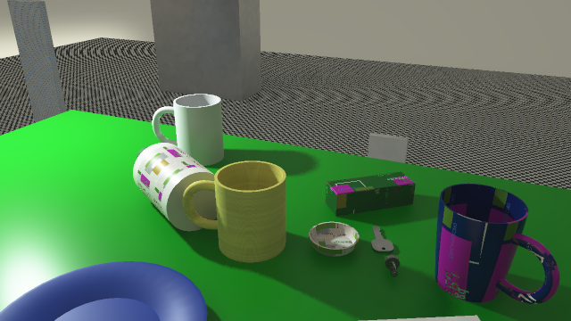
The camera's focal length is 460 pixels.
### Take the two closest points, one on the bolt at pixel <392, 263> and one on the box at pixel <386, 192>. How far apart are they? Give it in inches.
4.0

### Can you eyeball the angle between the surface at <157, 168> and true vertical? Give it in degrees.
51

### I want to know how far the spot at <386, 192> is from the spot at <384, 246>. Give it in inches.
3.5

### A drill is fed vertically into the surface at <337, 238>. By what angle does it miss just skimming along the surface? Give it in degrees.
89

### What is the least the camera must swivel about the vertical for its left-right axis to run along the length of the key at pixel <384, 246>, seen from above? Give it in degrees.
90

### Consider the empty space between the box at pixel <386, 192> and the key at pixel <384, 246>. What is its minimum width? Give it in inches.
1.4

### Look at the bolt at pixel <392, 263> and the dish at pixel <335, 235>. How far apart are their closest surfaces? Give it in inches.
1.2

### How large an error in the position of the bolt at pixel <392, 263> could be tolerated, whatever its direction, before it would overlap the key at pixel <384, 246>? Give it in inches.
0.8

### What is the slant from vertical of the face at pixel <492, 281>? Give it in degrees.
6

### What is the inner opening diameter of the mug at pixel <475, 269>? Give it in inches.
2.7

